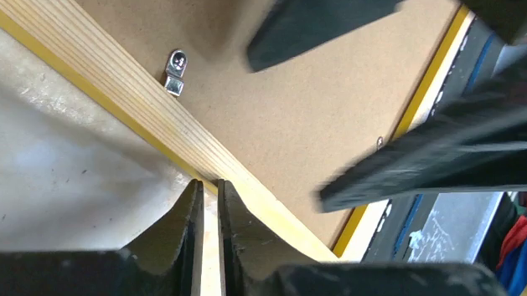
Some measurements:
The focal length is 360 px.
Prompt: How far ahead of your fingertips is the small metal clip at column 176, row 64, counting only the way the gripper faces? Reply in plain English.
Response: Along where the gripper points, the separation between its tips and the small metal clip at column 176, row 64 is 3.0 centimeters.

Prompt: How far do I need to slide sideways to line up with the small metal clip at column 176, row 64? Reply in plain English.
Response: The left/right displacement of the small metal clip at column 176, row 64 relative to the tool tip is 1.3 centimeters left.

